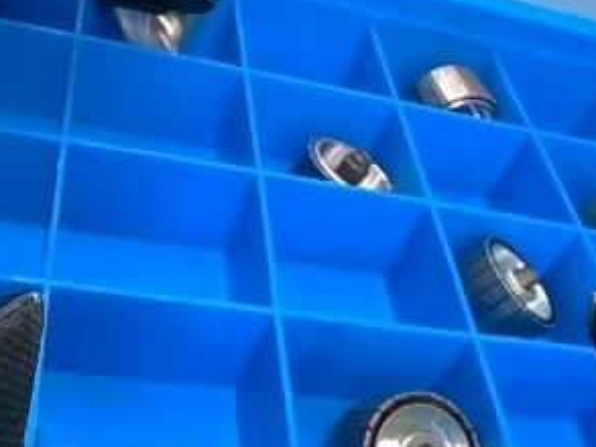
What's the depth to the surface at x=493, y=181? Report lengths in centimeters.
Approximately 30.9cm

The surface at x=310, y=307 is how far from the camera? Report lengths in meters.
Approximately 0.240m

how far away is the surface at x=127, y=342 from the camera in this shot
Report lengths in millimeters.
Approximately 190mm

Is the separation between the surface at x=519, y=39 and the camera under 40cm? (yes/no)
Yes

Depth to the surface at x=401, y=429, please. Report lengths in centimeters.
Approximately 19.1cm

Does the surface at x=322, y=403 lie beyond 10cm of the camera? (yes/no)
Yes

